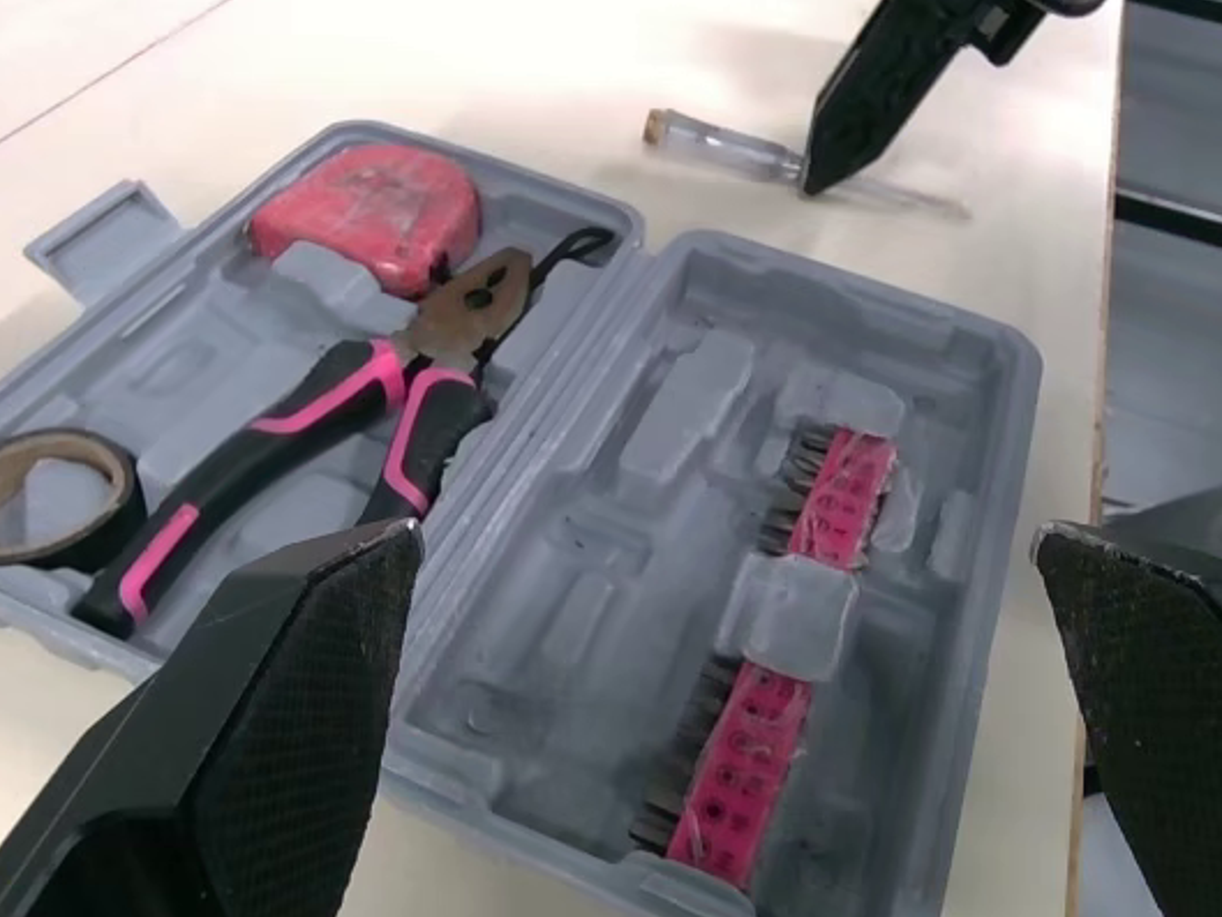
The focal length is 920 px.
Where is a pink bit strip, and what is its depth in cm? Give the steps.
Location: (135, 583)
Endpoints: (128, 610), (181, 507)
Span in the image = √((181 - 128)² + (610 - 507)²) = 116 px
True span ≈ 2.6 cm
Depth = focal length · true span / span in the image = 920 · 2.6 / 116 = 20.6 cm
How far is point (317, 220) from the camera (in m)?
0.28
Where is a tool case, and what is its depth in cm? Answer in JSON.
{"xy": [597, 569], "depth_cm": 22.4}
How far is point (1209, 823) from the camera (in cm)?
7.2
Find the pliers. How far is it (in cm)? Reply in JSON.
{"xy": [421, 368], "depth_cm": 25.5}
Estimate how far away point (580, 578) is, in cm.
22.2
